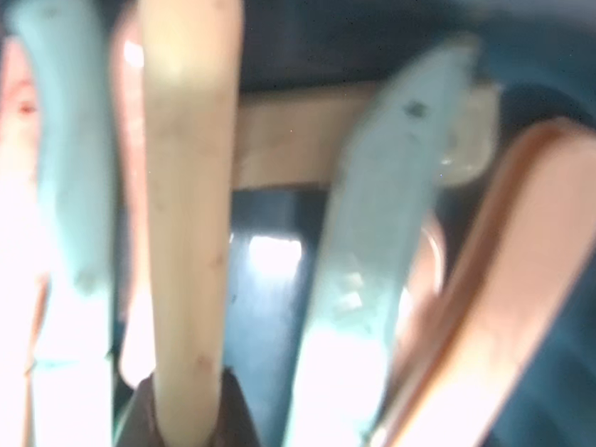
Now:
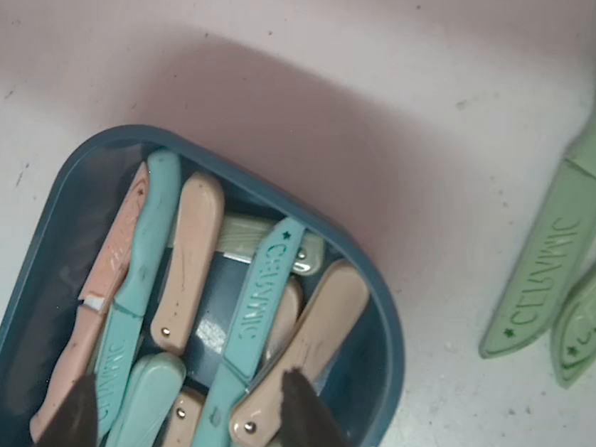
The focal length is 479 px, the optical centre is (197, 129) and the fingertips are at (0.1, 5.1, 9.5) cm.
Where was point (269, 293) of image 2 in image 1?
[388, 248]
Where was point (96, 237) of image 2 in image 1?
out of view
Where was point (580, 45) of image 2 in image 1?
out of view
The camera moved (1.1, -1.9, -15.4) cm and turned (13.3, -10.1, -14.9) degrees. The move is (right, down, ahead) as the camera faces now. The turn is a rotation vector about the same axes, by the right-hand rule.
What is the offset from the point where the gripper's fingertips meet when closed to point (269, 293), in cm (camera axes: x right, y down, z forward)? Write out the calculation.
Same point in image 1: (388, 248)
Lens distortion: small
With the camera's turn undone = (388, 248) rotated by (-13.3, 10.1, 14.9) degrees = (460, 462)
Shift in x = 460 - 269 = 191 px
Pixels from centre = 460 - 197 = 263 px
Depth = (focal length · move right - pixels from centre · move ahead) / shift = (479 · 1.1 - 263 · (-15.4)) / 191 = (526.9 - (-4050.2)) / 191 = 4577.1 / 191 = 24.0 cm
Right of the camera ≈ 3.6 cm
Down from the camera ≈ 7.7 cm
Offset = (right, down, depth) - fingertips = (3.6, 7.7, 24.0) - (0.1, 5.1, 9.5) = (3.5, 2.6, 14.5) cm
If I closed now, would that point be between the fingertips? no
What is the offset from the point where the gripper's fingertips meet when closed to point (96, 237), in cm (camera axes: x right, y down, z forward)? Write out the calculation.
Same point in image 1: out of view, so can't triangulate
Depth by eye ≈ 27.9 cm
Right of the camera ≈ -5.9 cm
Down from the camera ≈ 5.9 cm
Offset = (right, down, depth) - fingertips = (-5.9, 5.9, 27.9) - (0.1, 5.1, 9.5) = (-6.0, 0.8, 18.4) cm
If I closed now, would that point be between the fingertips? no
